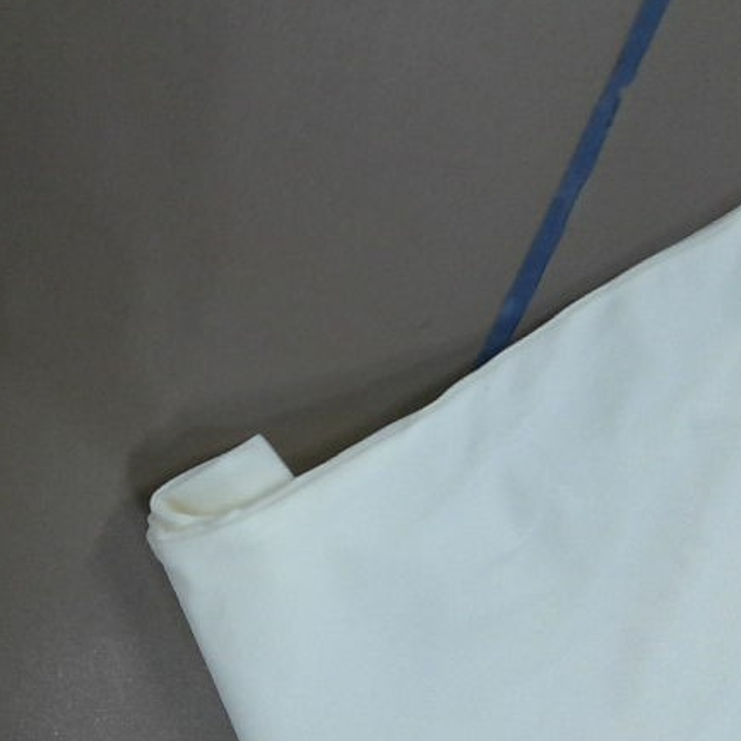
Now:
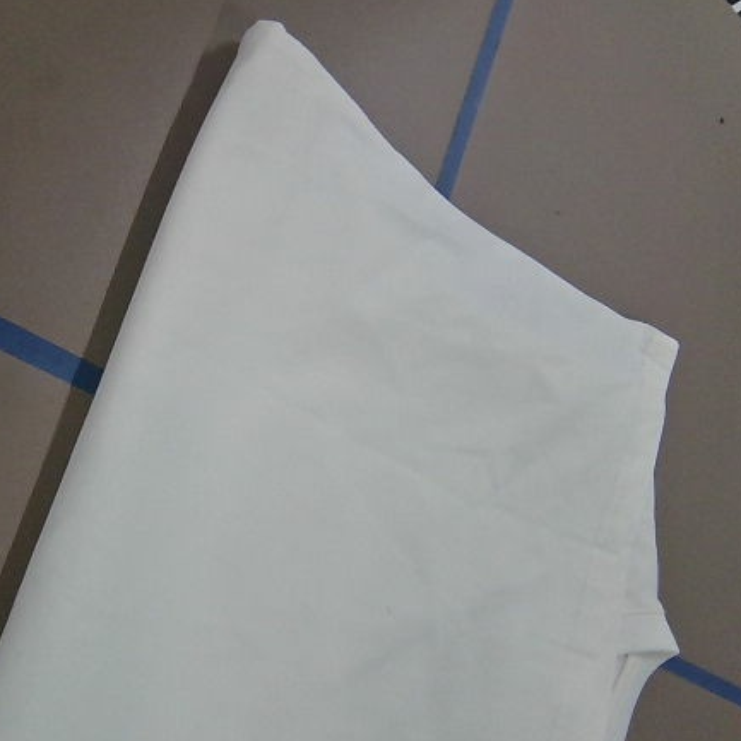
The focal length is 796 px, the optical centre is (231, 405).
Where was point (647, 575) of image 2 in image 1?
out of view
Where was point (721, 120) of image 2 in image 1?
out of view
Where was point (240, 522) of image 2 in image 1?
out of view
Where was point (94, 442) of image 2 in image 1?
out of view
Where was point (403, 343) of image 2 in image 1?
out of view
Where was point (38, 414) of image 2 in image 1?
out of view
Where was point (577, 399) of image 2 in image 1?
out of view
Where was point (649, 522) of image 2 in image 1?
out of view
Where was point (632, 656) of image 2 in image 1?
out of view
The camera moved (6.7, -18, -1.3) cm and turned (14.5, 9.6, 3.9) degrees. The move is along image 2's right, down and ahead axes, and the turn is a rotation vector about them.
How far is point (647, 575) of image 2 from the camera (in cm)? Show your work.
Same point in image 1: out of view, so can't triangulate
Depth ~ 40.3 cm
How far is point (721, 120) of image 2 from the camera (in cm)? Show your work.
Same point in image 1: out of view, so can't triangulate
Depth ~ 49.0 cm
